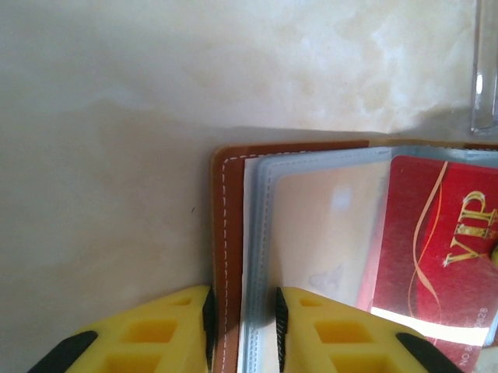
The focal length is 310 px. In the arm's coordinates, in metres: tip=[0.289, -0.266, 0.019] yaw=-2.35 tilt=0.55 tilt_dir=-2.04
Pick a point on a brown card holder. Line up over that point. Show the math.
Brown card holder: at (227, 234)
Going straight down, the gripper lands at: (246, 300)
Error right in the picture ≈ -0.006 m
Error up in the picture ≈ 0.025 m
Picture right, in the arm's axes = (cos(yaw), sin(yaw)) = (cos(-2.35), sin(-2.35)) = (-0.703, -0.711)
Picture up, in the arm's axes = (-sin(yaw), cos(yaw)) = (0.711, -0.703)
Move = error right × picture right + error up × picture up = -0.006 × (-0.703, -0.711) + 0.025 × (0.711, -0.703) = (0.022, -0.013) m
New position = tip + move = (0.289, -0.266) + (0.022, -0.013) = (0.311, -0.279) m
Length of the move = √(0.022² + (-0.013)²) = 0.026 m
Lined up to begin with (within 0.02 m)? 0.026 ≥ 0.02, so no
